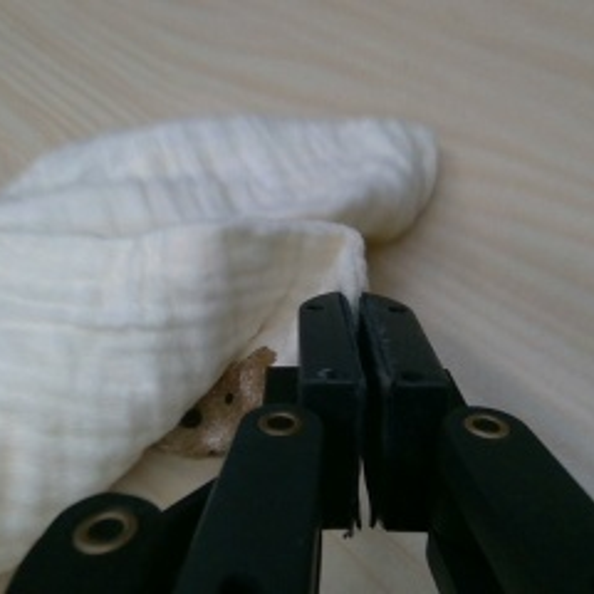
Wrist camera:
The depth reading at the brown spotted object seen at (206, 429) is 139 mm.
